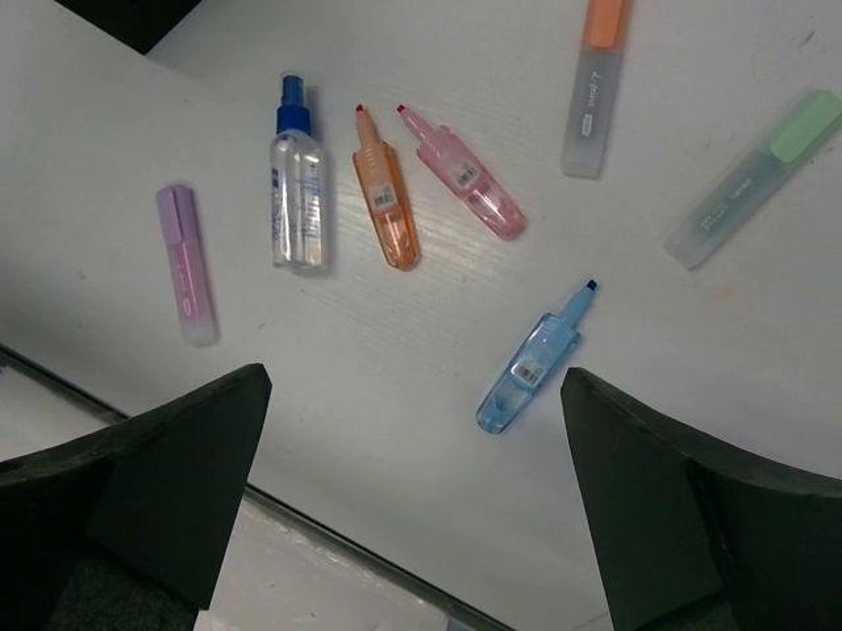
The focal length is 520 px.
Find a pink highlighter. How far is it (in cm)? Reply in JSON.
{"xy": [442, 151], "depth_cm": 32.8}
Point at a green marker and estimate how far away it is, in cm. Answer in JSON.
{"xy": [813, 121], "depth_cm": 27.8}
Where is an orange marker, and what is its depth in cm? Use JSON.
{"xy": [375, 161], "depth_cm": 33.7}
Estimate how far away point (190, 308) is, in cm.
37.1
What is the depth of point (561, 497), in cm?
32.3
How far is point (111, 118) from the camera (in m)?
0.397
